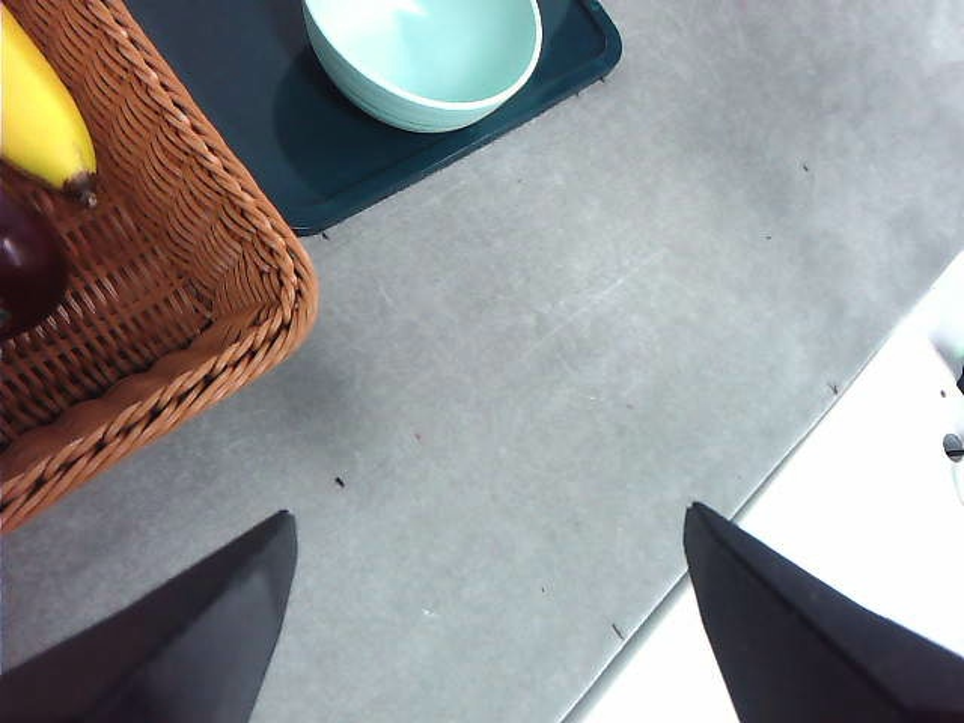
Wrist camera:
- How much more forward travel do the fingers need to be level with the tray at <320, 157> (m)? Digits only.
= 0.257
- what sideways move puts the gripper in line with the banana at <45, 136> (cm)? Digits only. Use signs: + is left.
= 16.9
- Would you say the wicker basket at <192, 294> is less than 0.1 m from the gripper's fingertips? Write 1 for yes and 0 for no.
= 0
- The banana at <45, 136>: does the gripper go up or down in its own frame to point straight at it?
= up
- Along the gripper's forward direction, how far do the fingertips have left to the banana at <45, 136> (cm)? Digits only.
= 16.6
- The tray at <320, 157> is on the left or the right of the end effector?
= left
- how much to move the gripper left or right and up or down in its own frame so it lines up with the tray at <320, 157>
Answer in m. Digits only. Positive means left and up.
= [0.089, 0.047]
